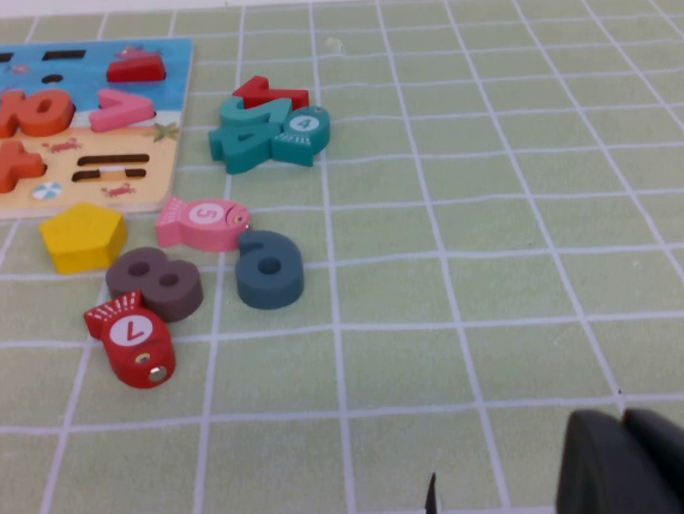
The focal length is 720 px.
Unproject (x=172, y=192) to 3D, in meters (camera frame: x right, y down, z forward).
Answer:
(-0.100, -0.038, 0.424)

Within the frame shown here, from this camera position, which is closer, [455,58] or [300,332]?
[300,332]

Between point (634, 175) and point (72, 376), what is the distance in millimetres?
334

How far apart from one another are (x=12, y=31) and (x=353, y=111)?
295 mm

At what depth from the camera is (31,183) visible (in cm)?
42.2

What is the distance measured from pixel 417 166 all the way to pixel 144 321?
201 millimetres

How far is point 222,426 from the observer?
0.31 meters

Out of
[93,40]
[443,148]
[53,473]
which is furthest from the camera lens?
[93,40]

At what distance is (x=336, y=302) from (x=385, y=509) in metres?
0.11

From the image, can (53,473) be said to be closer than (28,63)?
Yes

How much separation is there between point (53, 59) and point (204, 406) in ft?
1.13

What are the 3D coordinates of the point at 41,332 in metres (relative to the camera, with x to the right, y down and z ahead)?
(-0.144, 0.036, 0.345)

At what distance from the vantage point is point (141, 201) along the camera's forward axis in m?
0.41

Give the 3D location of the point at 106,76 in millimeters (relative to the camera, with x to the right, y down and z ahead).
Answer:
(-167, -128, 511)

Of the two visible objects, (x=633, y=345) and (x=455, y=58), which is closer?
(x=633, y=345)

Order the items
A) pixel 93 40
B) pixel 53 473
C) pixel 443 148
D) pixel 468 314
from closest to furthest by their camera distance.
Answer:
pixel 53 473, pixel 468 314, pixel 443 148, pixel 93 40

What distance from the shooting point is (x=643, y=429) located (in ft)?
0.34

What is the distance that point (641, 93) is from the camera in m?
0.52

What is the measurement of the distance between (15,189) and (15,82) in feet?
0.43

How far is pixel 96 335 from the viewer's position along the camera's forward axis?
1.107ft

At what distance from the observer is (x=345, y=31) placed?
584 millimetres

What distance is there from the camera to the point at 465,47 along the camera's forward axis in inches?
22.26

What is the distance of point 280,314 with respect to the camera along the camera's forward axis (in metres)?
0.36
